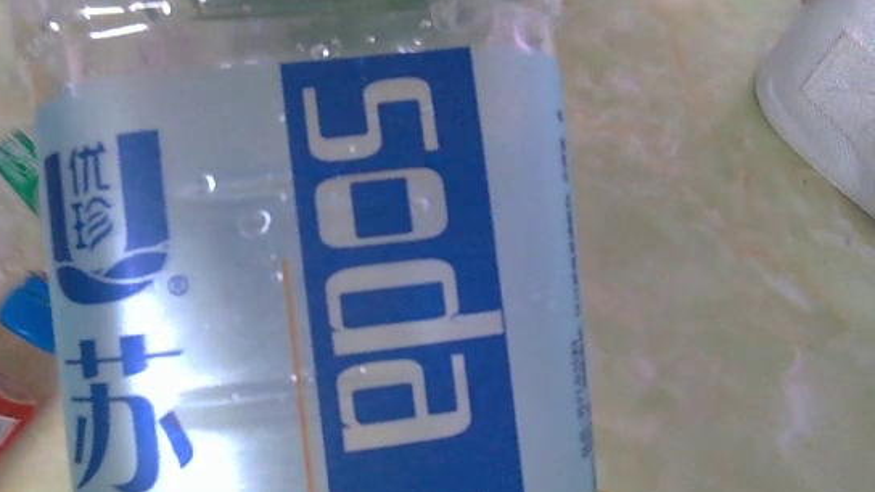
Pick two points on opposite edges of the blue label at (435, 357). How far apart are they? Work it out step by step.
Actual size ≈ 1.6 cm
Edges: (316, 371), (505, 349)
Size in the image = √((505 - 316)² + (371 - 349)²) = 190 px
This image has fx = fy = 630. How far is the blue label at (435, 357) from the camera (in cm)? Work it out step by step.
Depth = focal length × actual size / size in the image = 630 × 1.6 / 190 = 5.3 cm
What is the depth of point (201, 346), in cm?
5.1
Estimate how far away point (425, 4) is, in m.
0.055
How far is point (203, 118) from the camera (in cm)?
5.2
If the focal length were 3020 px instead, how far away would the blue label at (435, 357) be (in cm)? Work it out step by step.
Depth = focal length × actual size / size in the image = 3020 × 1.6 / 190 = 25.4 cm
